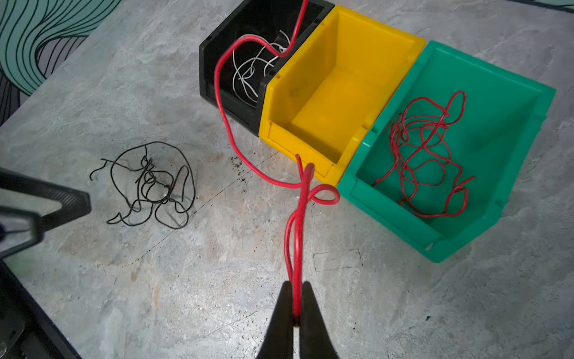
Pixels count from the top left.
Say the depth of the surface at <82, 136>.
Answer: 35.1 centimeters
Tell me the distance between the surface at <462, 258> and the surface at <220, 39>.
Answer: 39.0 centimeters
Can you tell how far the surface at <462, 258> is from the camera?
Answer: 22.1 centimeters
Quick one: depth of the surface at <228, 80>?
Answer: 32.1 centimeters
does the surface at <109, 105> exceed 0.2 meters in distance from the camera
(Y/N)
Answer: Y
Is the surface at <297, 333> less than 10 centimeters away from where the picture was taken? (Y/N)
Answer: N
